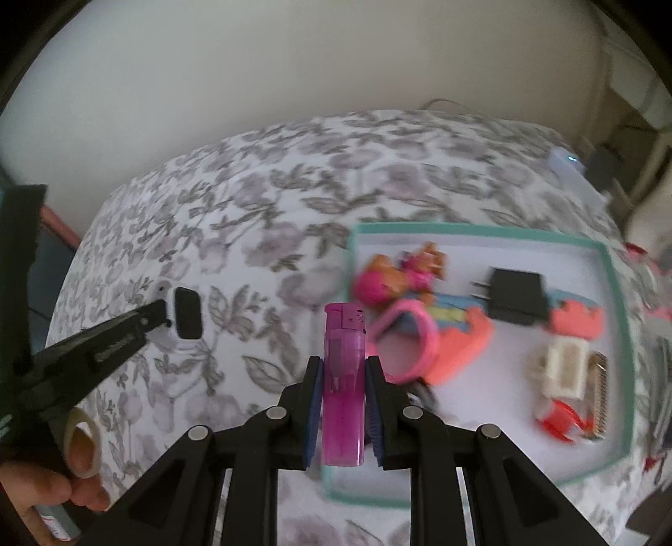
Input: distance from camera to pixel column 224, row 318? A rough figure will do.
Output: 26 centimetres
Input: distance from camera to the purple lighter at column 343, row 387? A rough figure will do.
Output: 12 centimetres
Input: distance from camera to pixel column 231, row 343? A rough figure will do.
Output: 25 centimetres
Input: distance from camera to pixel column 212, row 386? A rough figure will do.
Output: 23 centimetres
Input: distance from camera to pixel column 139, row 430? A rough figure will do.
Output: 22 centimetres
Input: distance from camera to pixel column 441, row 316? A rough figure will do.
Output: 20 centimetres
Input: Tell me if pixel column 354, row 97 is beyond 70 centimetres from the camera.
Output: No
